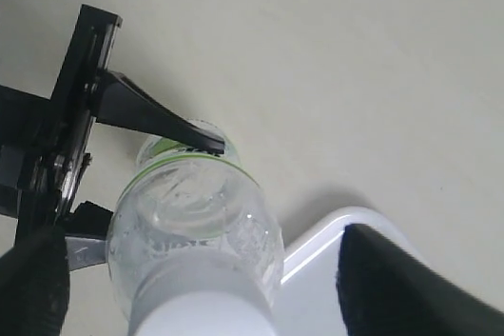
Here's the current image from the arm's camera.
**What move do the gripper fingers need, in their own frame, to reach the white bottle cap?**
Left: 0.2cm, down: 1.5cm and back: 0.5cm

